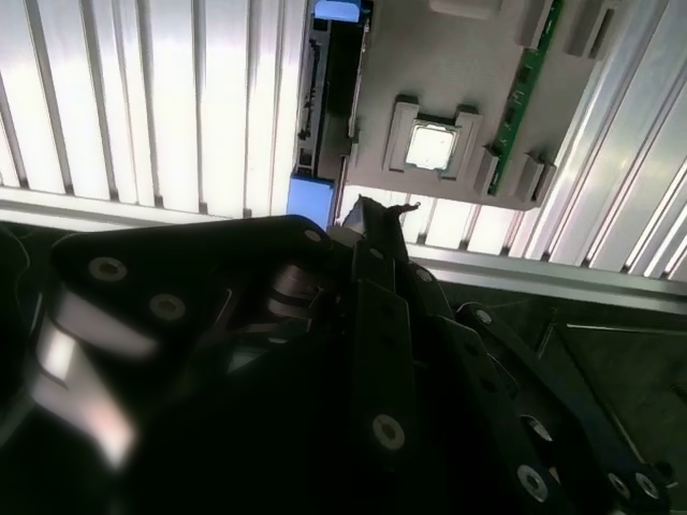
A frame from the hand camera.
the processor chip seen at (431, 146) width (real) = 3.3 centimeters.
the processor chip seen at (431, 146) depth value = 32.4 centimeters.
